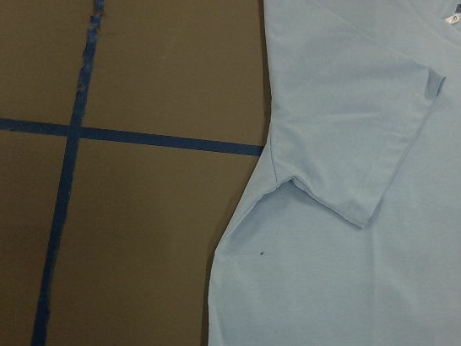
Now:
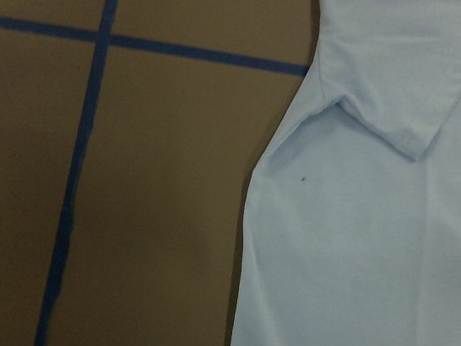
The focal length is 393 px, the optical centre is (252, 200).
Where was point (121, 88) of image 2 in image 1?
[91, 179]
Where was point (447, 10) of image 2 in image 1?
[384, 88]
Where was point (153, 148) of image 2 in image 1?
[122, 233]
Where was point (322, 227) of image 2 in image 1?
[280, 296]
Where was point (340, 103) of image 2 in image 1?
[292, 180]
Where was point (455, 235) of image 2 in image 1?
[401, 295]
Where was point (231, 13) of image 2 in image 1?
[190, 103]
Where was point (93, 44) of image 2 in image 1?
[65, 137]
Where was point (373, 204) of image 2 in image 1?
[326, 271]
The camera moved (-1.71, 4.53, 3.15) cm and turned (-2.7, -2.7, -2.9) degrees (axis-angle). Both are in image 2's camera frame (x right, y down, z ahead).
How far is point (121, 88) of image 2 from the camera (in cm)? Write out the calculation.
Match in image 1: (91, 179)
Lens distortion: small
Corrected for the turn = (91, 179) rotated by (2.7, 2.7, 2.9) degrees = (113, 153)
Parallax in y = 153 − 88 = 65 px
Pixels from centre = 153 − 200 = -47 px
Depth = (focal length × move down − pixels from centre × move ahead) / parallax = (393 × 4.53 − (-47) × 3.15) / 65 = (1780.29 − (-148.05)) / 65 = 1928.34 / 65 = 29.7 cm
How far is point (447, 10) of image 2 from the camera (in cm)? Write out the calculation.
Match in image 1: (384, 88)
Lens distortion: small
Corrected for the turn = (384, 88) rotated by (2.7, 2.7, 2.9) degrees = (413, 73)
Parallax in y = 73 − 10 = 63 px
Pixels from centre = 73 − 200 = -127 px
Depth = (focal length × move down − pixels from centre × move ahead) / parallax = (393 × 4.53 − (-127) × 3.15) / 63 = (1780.29 − (-400.05)) / 63 = 2180.34 / 63 = 34.6 cm
